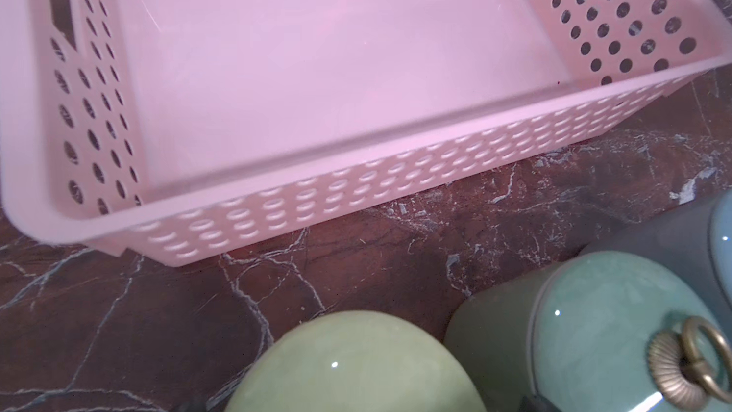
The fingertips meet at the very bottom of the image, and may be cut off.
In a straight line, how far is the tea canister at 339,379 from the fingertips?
roughly 1.8 centimeters
